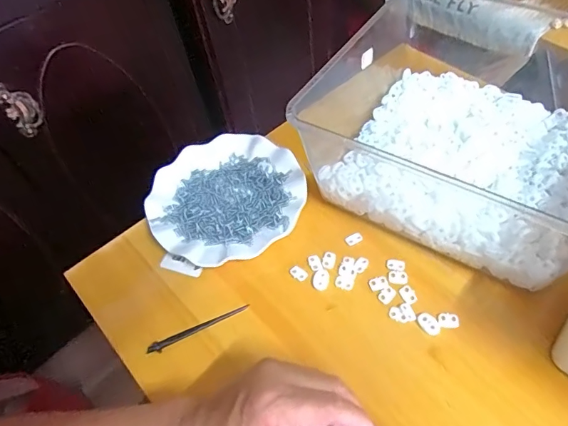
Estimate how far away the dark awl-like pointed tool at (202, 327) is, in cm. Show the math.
Edges: (146, 350), (247, 308)
True size across the view ≈ 10.9 cm
Size in pixels = sqrt((247 - 146)^2 + (350 - 308)^2) = 109 px
Focal length ≈ 430 px
Distance = focal length * true size / size in pixels = 430 * 10.9 / 109 = 43.0 cm
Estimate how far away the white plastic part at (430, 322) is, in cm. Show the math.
Edges: (419, 314), (439, 333)
True size across the view ≈ 2.7 cm
Size in pixels = sqrt((439 - 419)^2 + (333 - 314)^2) = 28 px
Distance = focal length * true size / size in pixels = 430 * 2.7 / 28 = 41.5 cm
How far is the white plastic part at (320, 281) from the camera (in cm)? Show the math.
Edges: (321, 268), (321, 291)
True size across the view ≈ 2.4 cm
Size in pixels = 291 - 268 = 23 px
Distance = focal length * true size / size in pixels = 430 * 2.4 / 23 = 44.9 cm
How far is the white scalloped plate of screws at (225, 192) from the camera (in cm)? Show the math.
Edges: (144, 201), (306, 201)
True size across the view ≈ 19.4 cm
Size in pixels = 306 - 144 = 162 px
Distance = focal length * true size / size in pixels = 430 * 19.4 / 162 = 51.5 cm
